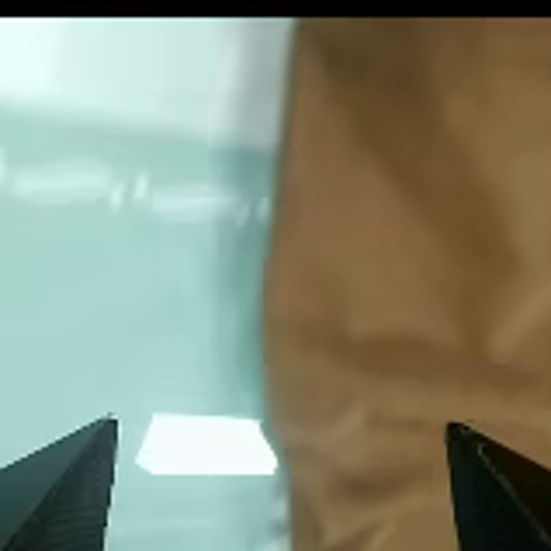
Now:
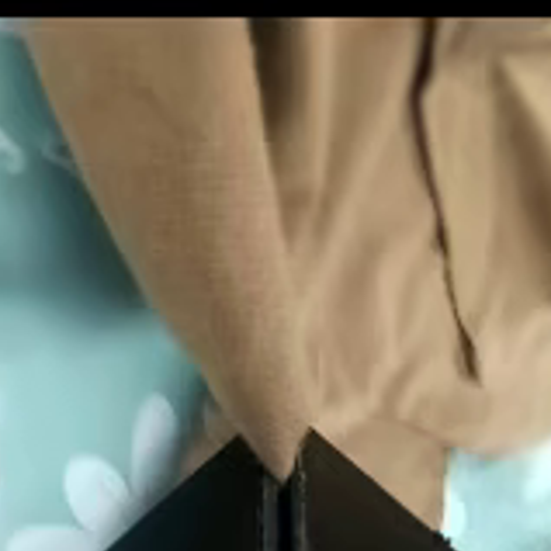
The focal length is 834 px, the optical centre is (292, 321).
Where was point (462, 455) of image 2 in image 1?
out of view
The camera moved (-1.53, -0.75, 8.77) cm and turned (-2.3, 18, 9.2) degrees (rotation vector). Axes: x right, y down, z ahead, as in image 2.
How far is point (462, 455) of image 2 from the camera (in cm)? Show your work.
In image 1: out of view, so can't triangulate
Depth by eye ≈ 36.3 cm
